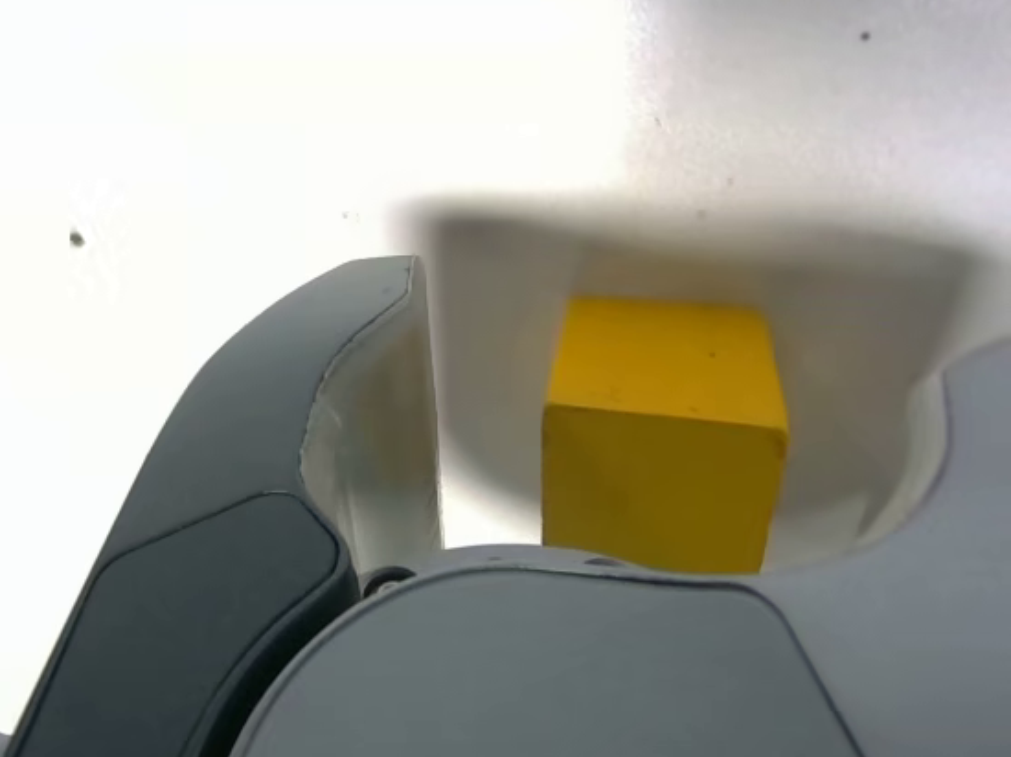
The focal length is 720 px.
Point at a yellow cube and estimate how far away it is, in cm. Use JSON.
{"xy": [666, 436], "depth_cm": 11.7}
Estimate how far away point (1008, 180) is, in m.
0.120
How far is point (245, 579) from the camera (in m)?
0.066
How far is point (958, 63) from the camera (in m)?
0.114
